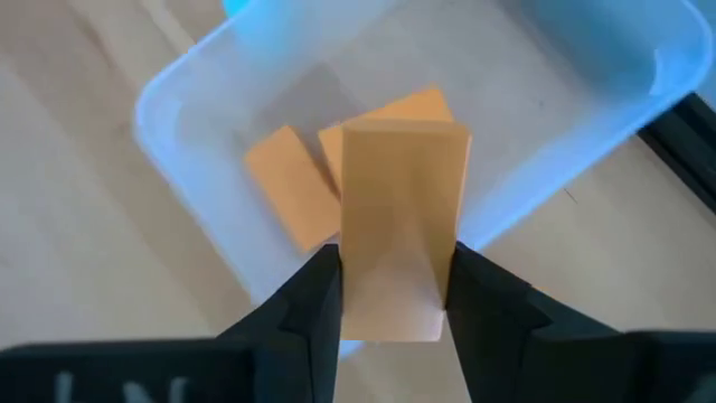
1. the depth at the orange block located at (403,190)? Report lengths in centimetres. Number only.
8.6
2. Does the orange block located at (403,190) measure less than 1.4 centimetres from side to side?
no
